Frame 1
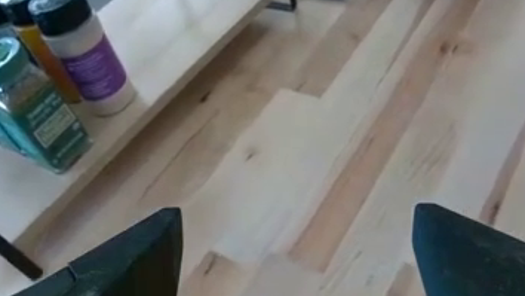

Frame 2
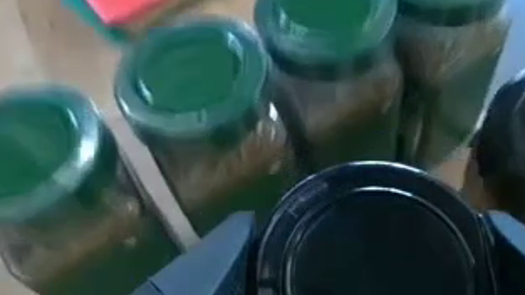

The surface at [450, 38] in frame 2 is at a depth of 17.2 cm.
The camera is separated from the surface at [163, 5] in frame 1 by 55.4 cm.
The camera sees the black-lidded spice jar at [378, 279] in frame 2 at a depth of 8.7 cm.
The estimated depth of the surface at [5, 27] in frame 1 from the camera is 42.3 cm.
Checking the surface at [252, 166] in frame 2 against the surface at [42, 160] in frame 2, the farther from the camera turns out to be the surface at [252, 166] in frame 2.
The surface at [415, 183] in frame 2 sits 9.2 cm from the camera.
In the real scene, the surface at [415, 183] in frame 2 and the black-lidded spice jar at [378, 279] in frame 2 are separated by 1.8 cm, point to point.
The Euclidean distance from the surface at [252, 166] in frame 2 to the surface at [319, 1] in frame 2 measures 5.6 cm.
